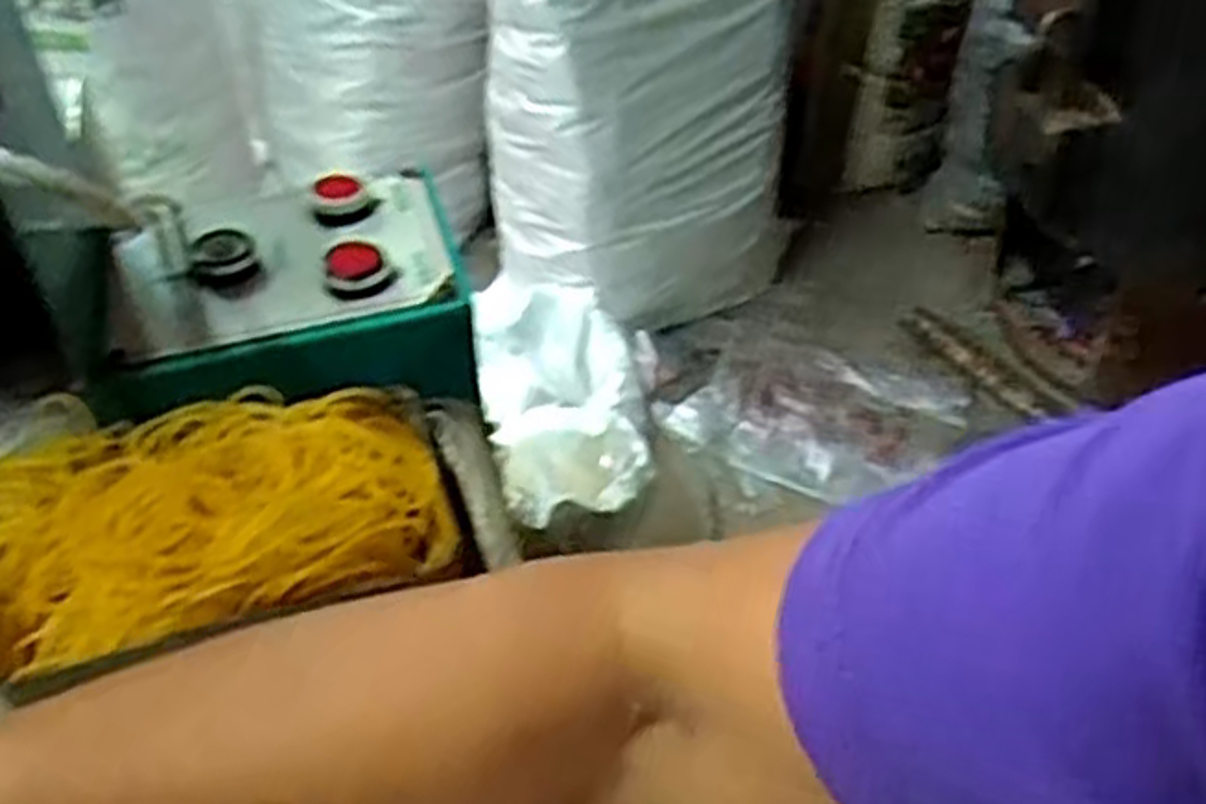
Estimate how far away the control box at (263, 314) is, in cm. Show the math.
Opposite edges: (106, 305), (468, 284)
Actual size: about 16.4 cm
Apparent size = sqrt((468 - 106)^2 + (305 - 284)^2) = 363 px
Focal length: about 1170 px
Depth = focal length * actual size / apparent size = 1170 * 16.4 / 363 = 52.9 cm
